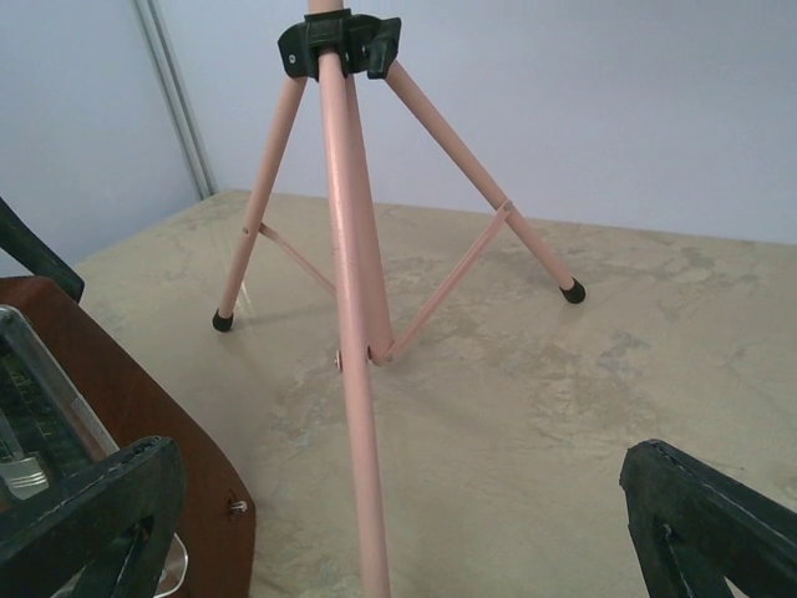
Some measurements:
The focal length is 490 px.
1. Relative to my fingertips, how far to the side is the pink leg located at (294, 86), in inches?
Around 2.6 inches left.
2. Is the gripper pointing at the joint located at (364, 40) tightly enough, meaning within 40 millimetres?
no
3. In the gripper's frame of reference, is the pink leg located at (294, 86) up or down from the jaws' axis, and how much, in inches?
Move the gripper 2.3 inches up.
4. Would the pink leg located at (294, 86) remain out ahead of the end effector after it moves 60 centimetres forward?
no
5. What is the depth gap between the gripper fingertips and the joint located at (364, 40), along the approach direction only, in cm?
Looks like 20.9 centimetres.
